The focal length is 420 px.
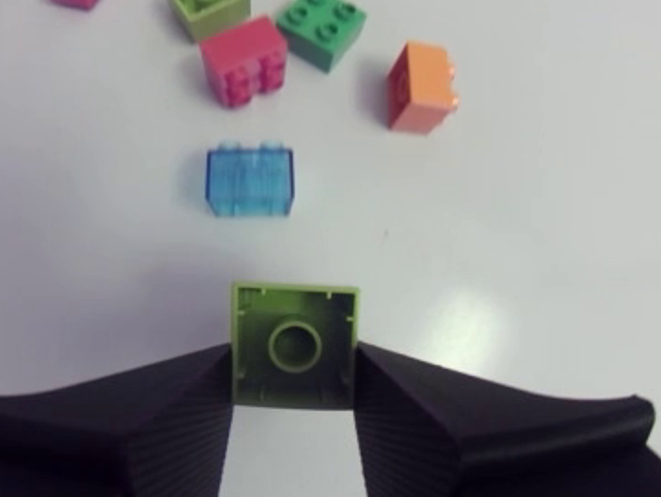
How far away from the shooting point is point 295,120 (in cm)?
18.1

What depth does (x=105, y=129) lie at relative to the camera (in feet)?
0.550

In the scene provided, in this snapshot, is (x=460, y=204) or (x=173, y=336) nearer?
(x=173, y=336)

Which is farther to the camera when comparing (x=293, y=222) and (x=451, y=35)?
(x=451, y=35)

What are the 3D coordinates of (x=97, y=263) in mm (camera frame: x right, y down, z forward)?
(-100, 7, 160)

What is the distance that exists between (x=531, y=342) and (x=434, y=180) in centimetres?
9.3

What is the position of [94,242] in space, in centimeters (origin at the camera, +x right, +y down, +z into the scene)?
(-10.2, -0.2, 16.1)

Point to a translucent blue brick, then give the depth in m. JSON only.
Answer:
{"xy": [251, 182], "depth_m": 0.145}

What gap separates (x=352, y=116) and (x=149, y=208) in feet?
0.329

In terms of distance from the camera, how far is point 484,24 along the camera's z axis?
0.207 metres

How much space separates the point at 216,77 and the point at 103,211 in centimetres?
7.6

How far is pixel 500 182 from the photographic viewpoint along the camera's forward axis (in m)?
0.194

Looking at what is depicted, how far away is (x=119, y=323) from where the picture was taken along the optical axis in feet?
0.521

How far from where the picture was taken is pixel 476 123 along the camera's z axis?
0.642 ft

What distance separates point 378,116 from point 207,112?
0.258 ft

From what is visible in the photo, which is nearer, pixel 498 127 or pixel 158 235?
pixel 158 235

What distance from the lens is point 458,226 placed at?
18.7 centimetres

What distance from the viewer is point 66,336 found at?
6.06 inches
